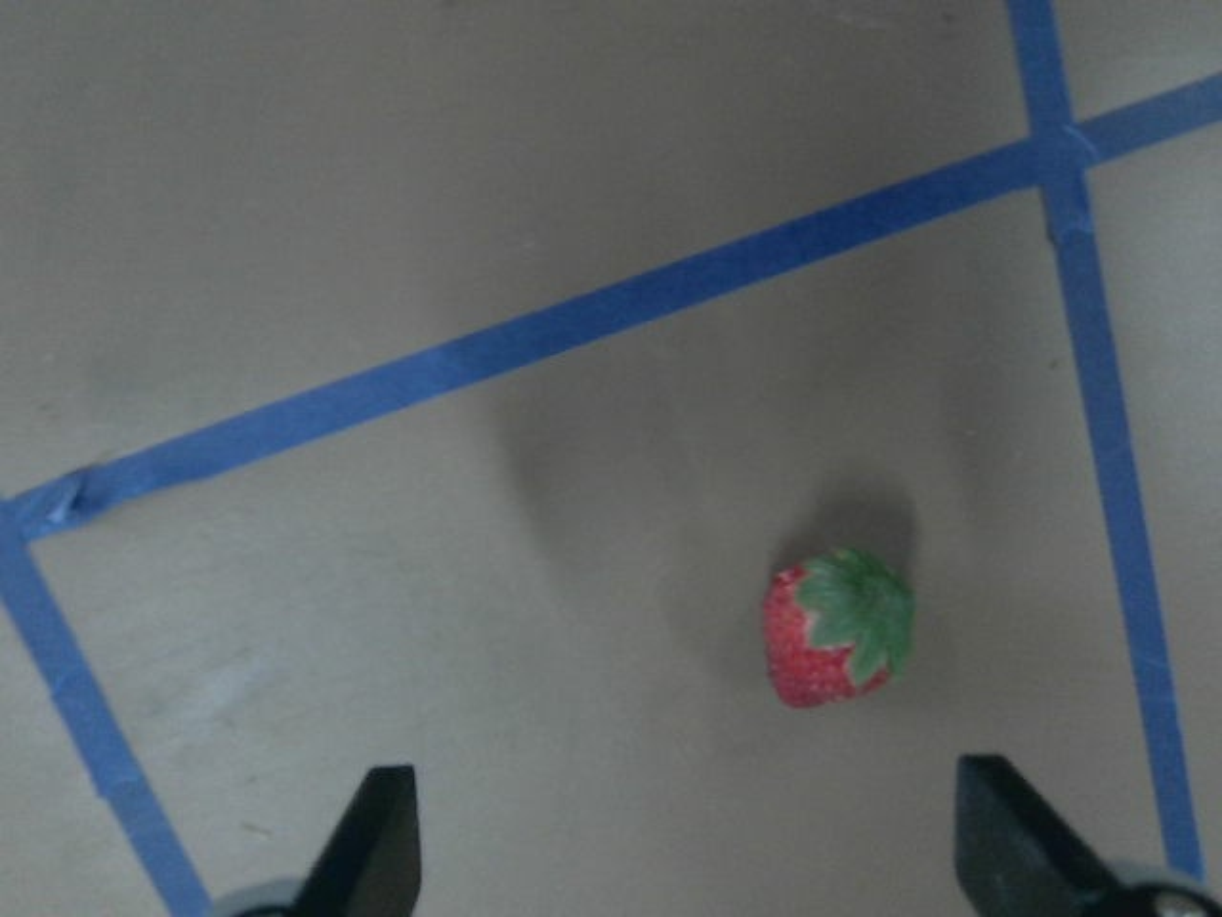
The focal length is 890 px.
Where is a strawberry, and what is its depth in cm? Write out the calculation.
Pixel: (837, 610)
Endpoints: (766, 640), (912, 609)
Size in the image = sqrt((912 - 766)**2 + (640 - 609)**2) = 149 px
Actual size ~ 3.1 cm
Distance from the camera = focal length * actual size / size in the image = 890 * 3.1 / 149 = 18.5 cm
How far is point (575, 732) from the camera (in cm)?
21.0
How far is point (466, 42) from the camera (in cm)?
17.5
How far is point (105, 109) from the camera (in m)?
0.170
